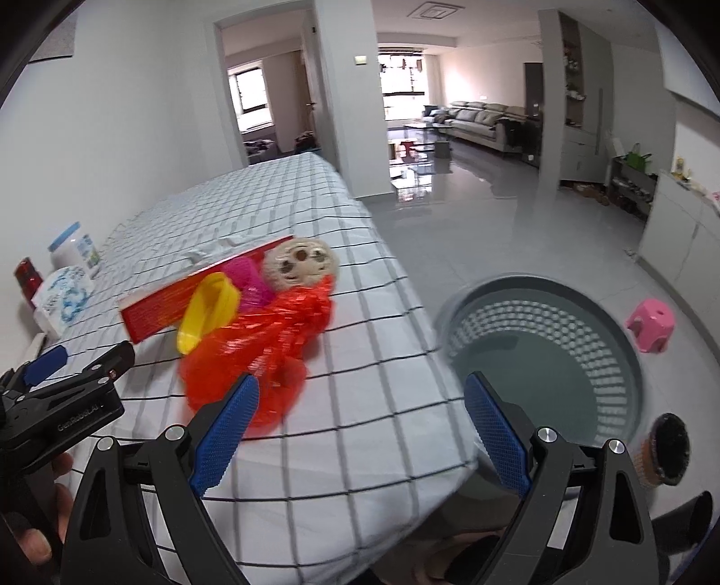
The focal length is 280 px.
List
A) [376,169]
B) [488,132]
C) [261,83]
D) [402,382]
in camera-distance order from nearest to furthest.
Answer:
[402,382] → [376,169] → [488,132] → [261,83]

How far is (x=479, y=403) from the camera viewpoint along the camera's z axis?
9.4 centimetres

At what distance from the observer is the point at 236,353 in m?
0.152

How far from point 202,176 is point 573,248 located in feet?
9.141

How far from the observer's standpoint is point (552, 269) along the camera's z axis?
1.406m

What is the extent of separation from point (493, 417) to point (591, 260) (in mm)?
2101

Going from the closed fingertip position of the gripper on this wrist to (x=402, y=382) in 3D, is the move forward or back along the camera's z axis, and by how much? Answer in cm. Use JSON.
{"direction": "forward", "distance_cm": 6.5}

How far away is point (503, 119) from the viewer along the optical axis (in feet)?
9.837

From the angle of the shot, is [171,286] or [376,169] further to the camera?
[376,169]

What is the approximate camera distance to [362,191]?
2246 millimetres

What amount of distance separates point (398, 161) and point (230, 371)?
385.2 cm

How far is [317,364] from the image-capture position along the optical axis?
21.6 cm

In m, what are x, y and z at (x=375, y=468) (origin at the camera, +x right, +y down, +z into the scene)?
(0.009, 0.098, 0.149)

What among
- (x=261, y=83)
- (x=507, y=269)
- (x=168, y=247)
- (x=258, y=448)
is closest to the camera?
(x=258, y=448)

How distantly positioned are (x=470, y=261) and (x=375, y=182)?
117.7 cm

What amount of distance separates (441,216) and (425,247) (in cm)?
50.4

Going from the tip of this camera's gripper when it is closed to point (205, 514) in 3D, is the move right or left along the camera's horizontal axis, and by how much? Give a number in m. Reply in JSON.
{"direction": "left", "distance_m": 0.038}

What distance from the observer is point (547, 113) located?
78.80 inches

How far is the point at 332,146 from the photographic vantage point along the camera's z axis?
208.1 cm

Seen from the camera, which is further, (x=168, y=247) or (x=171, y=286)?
(x=168, y=247)

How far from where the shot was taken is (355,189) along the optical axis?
222.7 cm

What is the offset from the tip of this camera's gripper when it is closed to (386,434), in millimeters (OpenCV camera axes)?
(15, 45, 36)

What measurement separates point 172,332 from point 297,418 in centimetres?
19.8

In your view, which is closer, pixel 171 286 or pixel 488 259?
pixel 171 286

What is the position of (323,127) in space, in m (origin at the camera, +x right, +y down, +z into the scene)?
(-0.348, -1.681, 2.171)

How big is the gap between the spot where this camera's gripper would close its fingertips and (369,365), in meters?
0.081

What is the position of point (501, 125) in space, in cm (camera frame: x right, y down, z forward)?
(207.0, -268.9, 304.2)
